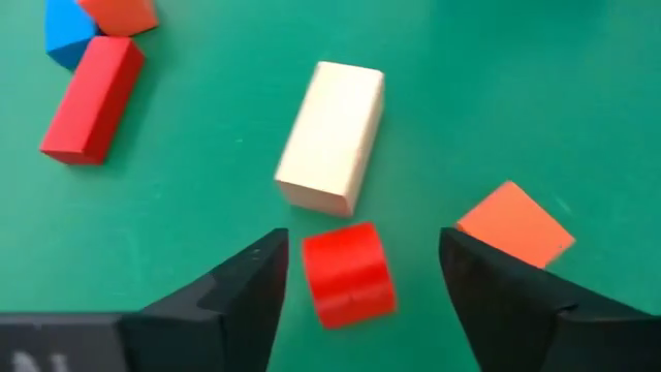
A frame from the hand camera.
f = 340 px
Comparing the small red block at pixel (350,273) and the salmon block at pixel (515,221), the object at the smaller distance from the gripper's fingertips is the small red block.
In the image, the cream block at pixel (331,136) is, relative to the salmon block at pixel (515,221), on the left.
Looking at the image, the small red block at pixel (350,273) is positioned relative to the cream block at pixel (331,136) in this vertical direction: down.
